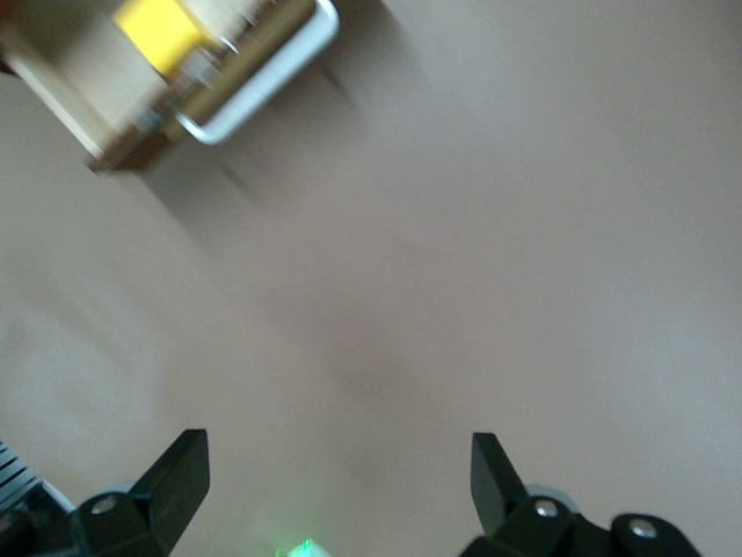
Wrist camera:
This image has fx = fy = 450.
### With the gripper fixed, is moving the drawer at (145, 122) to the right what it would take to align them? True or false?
True.

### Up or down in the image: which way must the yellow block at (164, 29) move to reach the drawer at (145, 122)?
Down.

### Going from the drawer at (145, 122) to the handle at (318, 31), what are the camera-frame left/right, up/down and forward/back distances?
141 millimeters to the right, 80 millimeters up, 10 millimeters forward.

